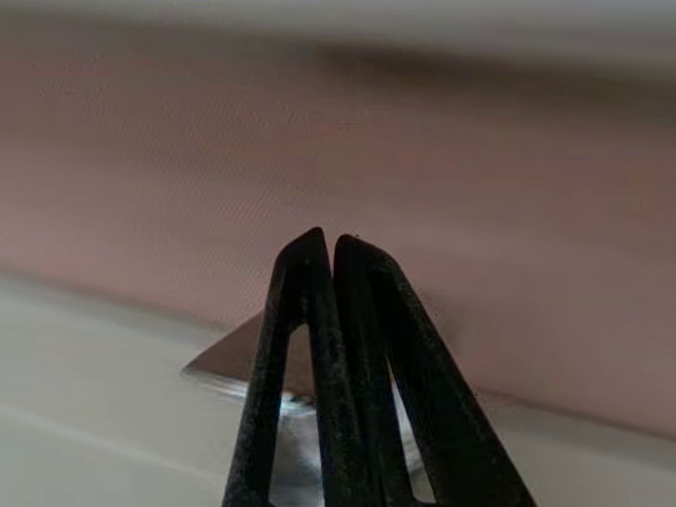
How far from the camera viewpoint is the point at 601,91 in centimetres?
20.4

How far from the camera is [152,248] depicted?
11.18 inches

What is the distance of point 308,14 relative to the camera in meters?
0.216

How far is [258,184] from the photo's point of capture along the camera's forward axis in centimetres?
25.3

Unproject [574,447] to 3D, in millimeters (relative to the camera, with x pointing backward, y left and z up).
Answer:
(-263, -76, -63)

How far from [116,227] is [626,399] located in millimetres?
181

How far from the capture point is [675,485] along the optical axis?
0.846ft

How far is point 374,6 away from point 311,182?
0.191ft

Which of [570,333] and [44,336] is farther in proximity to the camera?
[44,336]

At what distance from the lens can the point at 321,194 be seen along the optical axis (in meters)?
0.248

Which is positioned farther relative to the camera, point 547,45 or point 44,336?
point 44,336

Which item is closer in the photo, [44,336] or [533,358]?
[533,358]

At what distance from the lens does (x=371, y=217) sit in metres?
0.247

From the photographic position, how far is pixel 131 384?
1.064 ft

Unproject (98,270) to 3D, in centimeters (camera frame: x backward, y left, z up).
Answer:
(-30.0, 9.1, -0.7)

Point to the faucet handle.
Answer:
[227, 369]

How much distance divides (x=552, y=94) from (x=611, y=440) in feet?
0.393

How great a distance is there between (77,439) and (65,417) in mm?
12
